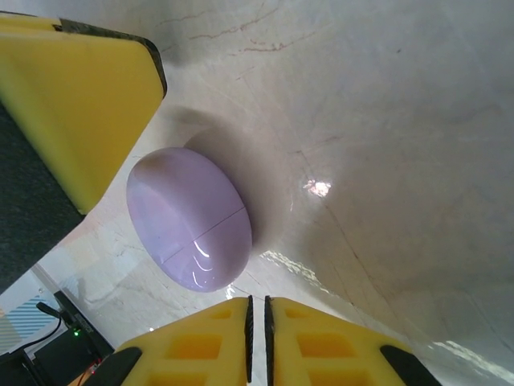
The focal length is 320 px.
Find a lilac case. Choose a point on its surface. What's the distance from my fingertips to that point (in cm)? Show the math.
Where the fingertips would meet: at (258, 313), depth: about 9.3 cm
Lilac case: at (189, 229), depth: about 8.7 cm
Ahead = object depth - fingertip depth = 8.7 - 9.3 = -0.6 cm
Right of the fingertips: about -1.9 cm
Down from the fingertips: about -2.5 cm
Distance = sqrt(ahead^2 + right^2 + down^2) = sqrt((-0.6)^2 + (-1.9)^2 + (-2.5)^2) = 3.2 cm
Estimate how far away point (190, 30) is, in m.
0.08
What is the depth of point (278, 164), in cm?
8.2
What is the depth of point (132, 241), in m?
0.18
